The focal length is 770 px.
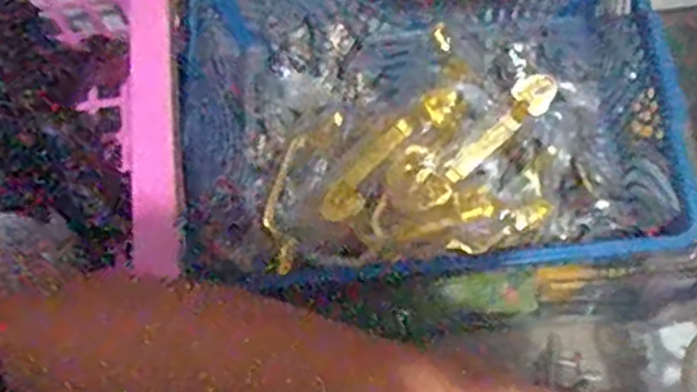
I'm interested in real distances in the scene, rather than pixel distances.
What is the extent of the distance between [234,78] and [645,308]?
38.3 cm

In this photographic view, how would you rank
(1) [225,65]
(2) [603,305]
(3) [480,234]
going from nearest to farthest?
(3) [480,234], (1) [225,65], (2) [603,305]

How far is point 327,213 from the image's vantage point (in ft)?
1.513

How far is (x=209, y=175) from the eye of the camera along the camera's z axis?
0.495 meters

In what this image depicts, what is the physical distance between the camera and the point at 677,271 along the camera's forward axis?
0.614 meters

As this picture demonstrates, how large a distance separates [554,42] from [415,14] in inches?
3.89

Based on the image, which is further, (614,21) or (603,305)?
(603,305)

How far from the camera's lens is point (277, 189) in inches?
18.83

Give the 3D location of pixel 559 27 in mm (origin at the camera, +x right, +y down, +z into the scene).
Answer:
(141, -112, 503)

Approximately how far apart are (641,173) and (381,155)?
171 mm

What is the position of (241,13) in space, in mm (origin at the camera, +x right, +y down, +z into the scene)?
(-67, -118, 520)

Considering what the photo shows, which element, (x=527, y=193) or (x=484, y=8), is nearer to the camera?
(x=527, y=193)

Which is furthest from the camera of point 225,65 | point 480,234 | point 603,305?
point 603,305

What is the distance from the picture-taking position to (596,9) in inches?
19.45

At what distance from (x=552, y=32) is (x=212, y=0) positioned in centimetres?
22.1

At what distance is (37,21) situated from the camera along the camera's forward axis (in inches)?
20.57

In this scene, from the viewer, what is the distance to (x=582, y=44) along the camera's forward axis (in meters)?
0.501

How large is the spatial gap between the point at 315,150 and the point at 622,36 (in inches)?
8.41

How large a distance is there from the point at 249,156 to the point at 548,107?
7.65 inches

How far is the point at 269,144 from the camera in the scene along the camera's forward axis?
1.700 ft

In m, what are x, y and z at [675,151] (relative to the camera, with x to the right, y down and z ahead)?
(0.211, -0.029, 0.476)

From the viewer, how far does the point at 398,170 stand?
18.91 inches
